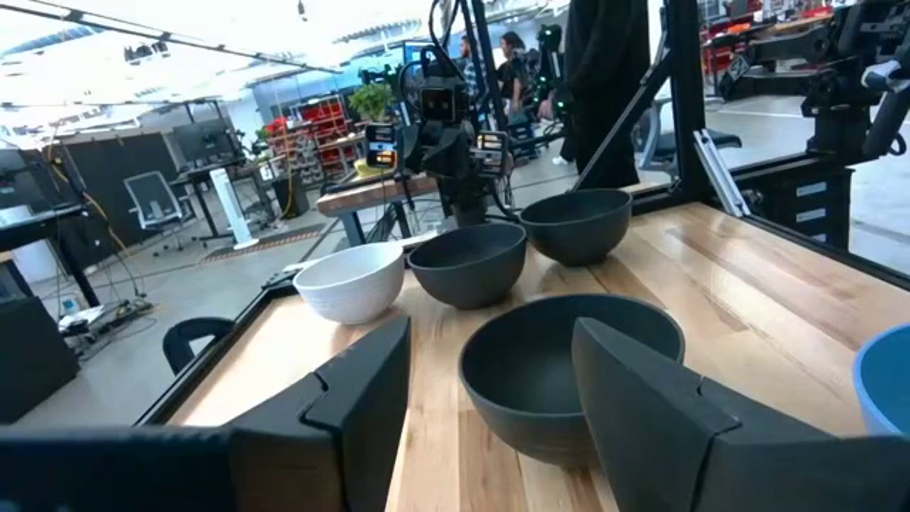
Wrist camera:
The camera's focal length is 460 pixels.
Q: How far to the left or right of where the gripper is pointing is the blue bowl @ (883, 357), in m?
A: 0.22 metres to the right
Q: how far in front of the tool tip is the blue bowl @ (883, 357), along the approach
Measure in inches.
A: approx. 5 inches
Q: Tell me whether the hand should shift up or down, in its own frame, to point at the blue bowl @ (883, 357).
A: down
